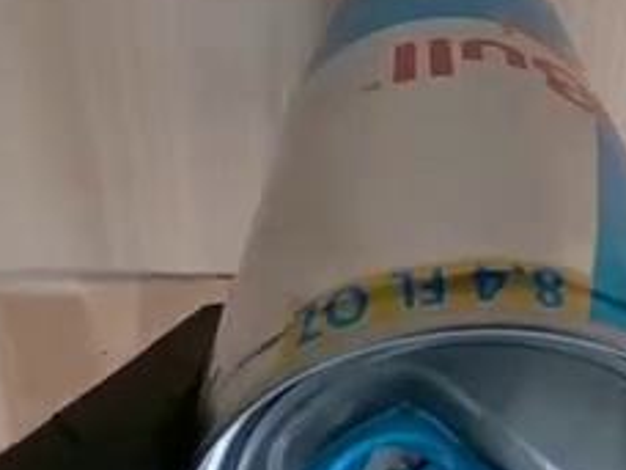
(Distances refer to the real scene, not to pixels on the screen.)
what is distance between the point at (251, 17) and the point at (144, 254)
2.6 in.

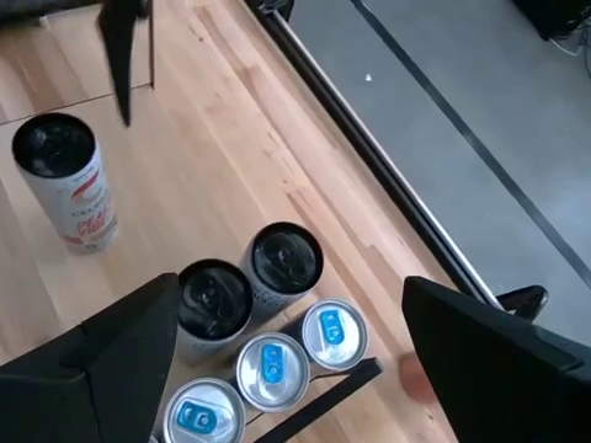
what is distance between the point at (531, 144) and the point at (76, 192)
90.6 in.

